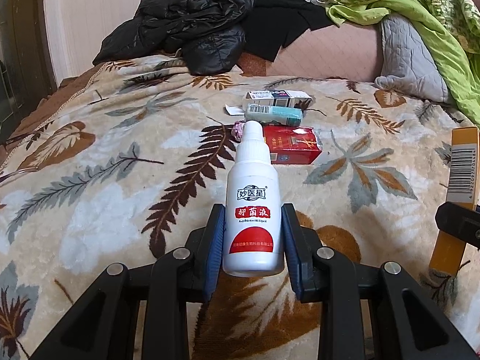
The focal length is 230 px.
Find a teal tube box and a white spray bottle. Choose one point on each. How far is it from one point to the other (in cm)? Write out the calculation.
Teal tube box: at (274, 113), depth ≈ 29.0 cm
White spray bottle: at (253, 212), depth ≈ 10.3 cm
Offset in the image plane ≈ 8.4 cm
Depth offset = 29.0 - 10.3 = 18.7 cm
Distance = sqrt(offset in the image plane^2 + depth offset^2) = sqrt(8.4^2 + 18.7^2) = 20.5 cm
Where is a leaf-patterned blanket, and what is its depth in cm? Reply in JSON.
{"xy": [83, 180], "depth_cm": 22.4}
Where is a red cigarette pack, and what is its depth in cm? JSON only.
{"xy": [293, 149], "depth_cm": 27.6}
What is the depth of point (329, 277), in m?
0.07
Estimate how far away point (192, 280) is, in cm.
6.8
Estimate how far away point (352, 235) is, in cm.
18.9
